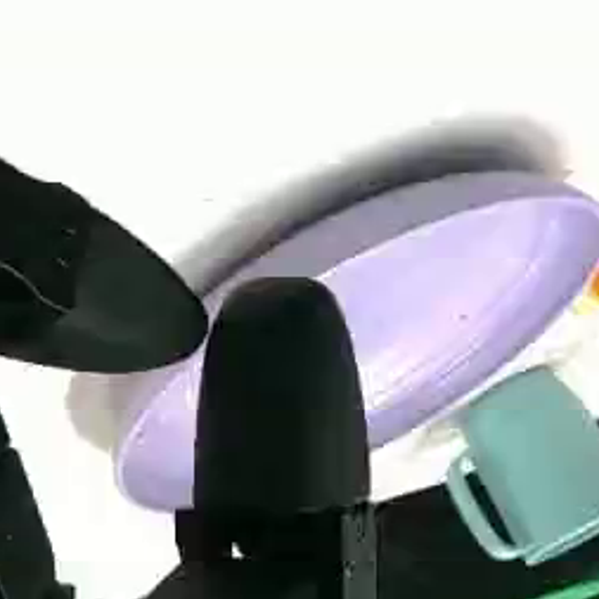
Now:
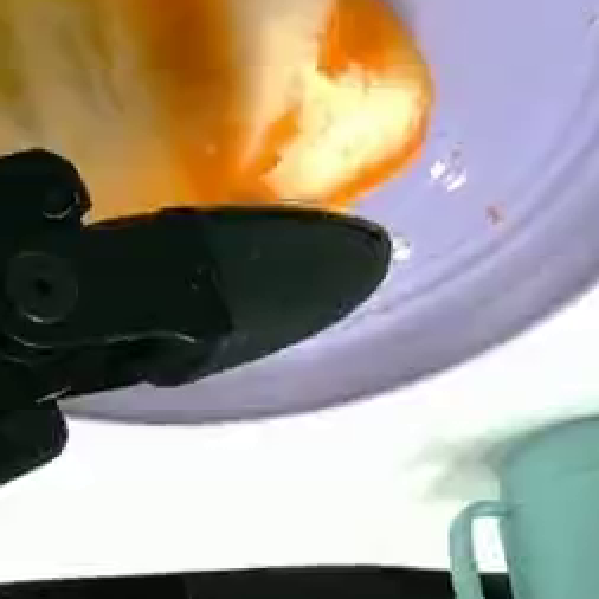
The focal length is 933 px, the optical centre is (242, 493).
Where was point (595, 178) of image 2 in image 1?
[519, 291]
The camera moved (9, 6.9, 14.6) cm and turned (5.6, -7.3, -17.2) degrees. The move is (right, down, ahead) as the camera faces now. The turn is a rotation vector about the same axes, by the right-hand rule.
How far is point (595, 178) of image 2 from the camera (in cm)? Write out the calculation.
Same point in image 1: (519, 291)
Lens distortion: small
Corrected for the turn = (519, 291) rotated by (-5.6, 7.3, 17.2) degrees = (685, 488)
Shift in y = 488 - 178 = 310 px
Pixels from centre = 488 - 493 = -5 px
Depth = (focal length × move down - pixels from centre × move ahead) / shift = (933 × 6.9 - (-5) × 14.6) / 310 = (6437.7 - (-73)) / 310 = 6510.7 / 310 = 21.0 cm
